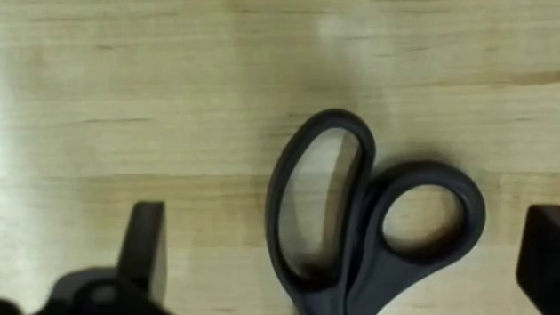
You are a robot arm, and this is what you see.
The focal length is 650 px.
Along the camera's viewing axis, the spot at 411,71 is 21.3 centimeters out.
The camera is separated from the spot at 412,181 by 21.7 centimeters.
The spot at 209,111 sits 21.3 centimeters from the camera.
